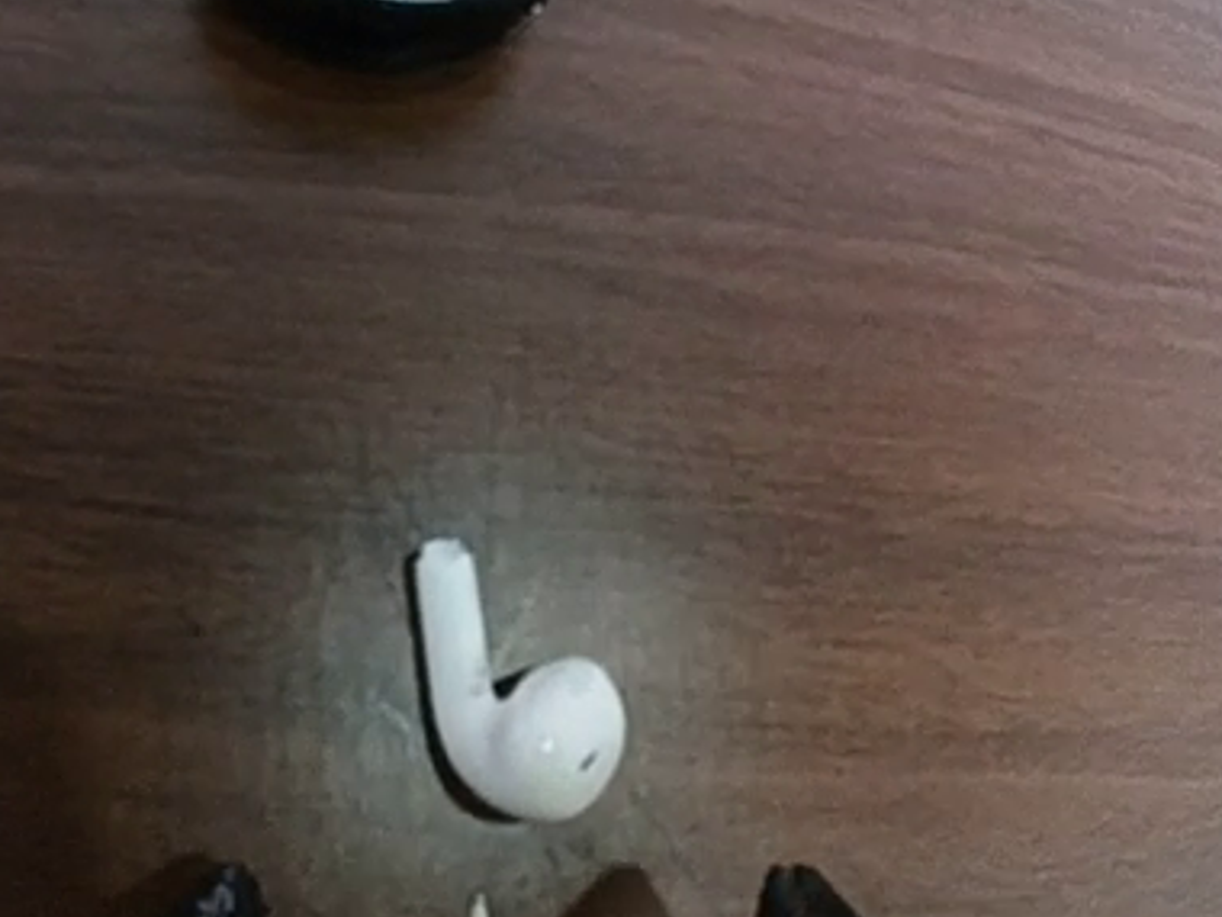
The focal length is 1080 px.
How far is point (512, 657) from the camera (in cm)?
11.5
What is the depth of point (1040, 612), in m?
0.134
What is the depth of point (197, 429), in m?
0.115
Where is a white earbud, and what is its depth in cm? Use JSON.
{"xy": [541, 748], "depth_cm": 10.1}
